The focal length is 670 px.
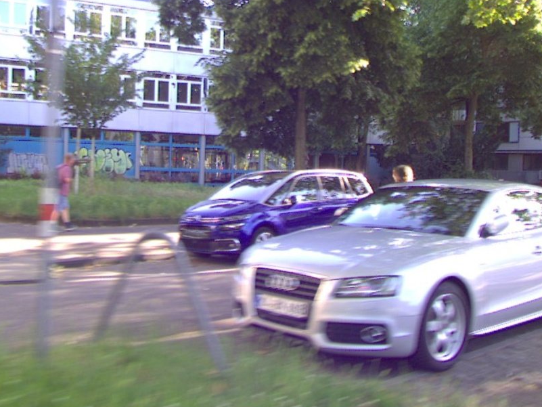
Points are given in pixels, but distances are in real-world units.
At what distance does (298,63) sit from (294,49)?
58cm

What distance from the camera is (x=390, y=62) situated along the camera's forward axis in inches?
906

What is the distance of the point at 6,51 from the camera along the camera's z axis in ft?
123

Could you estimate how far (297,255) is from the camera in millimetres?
5170

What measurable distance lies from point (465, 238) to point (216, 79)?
53.0 ft

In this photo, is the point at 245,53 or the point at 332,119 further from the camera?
the point at 332,119

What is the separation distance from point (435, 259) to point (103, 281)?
512cm

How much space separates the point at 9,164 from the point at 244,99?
19.8 m

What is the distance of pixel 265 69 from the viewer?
20871 mm

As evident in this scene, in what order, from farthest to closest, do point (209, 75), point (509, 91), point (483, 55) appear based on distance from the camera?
point (509, 91), point (483, 55), point (209, 75)

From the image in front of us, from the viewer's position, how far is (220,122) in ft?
77.0

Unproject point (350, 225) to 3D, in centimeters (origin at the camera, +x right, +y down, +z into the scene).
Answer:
(69, 18, 598)

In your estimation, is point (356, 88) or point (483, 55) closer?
point (356, 88)

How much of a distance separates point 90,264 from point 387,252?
7210 mm

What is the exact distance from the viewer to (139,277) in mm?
9347

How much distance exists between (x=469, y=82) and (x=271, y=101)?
11.2m

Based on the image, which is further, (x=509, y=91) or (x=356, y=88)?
(x=509, y=91)

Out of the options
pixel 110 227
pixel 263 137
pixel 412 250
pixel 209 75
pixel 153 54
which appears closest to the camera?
pixel 412 250

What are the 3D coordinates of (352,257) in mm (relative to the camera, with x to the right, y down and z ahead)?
(582, 373, 4941)

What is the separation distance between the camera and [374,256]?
4.94 meters

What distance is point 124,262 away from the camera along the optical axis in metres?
11.6

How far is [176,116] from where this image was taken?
43.1m

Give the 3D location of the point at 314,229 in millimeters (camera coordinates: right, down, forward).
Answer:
(371, 213, 5902)
